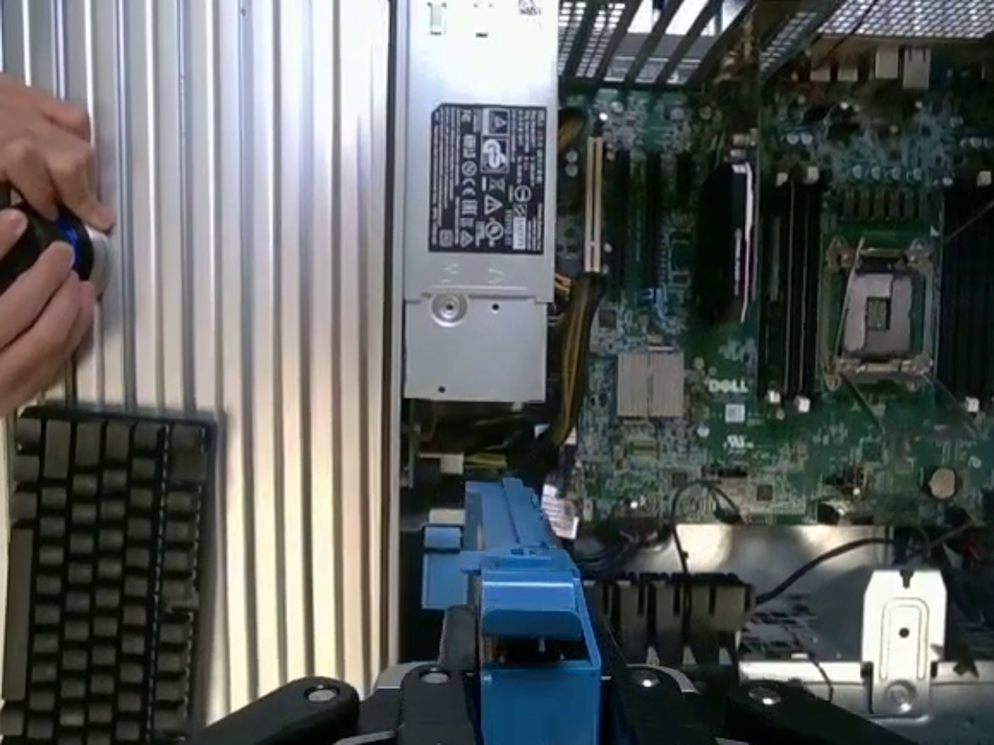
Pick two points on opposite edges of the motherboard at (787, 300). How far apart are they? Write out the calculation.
Actual size ≈ 29.3 cm
Endpoints: (787, 79), (787, 522)
Size in pixels = 522 − 79 = 443 px
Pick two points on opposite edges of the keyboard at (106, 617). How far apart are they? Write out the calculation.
Actual size ≈ 11.9 cm
Endpoints: (7, 613), (195, 622)
Size in pixels = √((195 − 7)² + (622 − 613)²) = 188 px
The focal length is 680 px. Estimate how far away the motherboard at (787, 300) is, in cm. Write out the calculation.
Depth = focal length × actual size ÷ size in pixels = 680 × 29.3 ÷ 443 = 45.0 cm
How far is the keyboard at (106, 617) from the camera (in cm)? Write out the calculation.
Depth = focal length × actual size ÷ size in pixels = 680 × 11.9 ÷ 188 = 43.0 cm
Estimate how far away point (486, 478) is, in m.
0.378
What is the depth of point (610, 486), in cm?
45.3
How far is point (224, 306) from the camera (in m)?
0.464
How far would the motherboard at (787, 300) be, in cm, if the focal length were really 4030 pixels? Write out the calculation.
Depth = focal length × actual size ÷ size in pixels = 4030 × 29.3 ÷ 443 = 266.5 cm
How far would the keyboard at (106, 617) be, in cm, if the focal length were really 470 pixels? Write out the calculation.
Depth = focal length × actual size ÷ size in pixels = 470 × 11.9 ÷ 188 = 29.8 cm
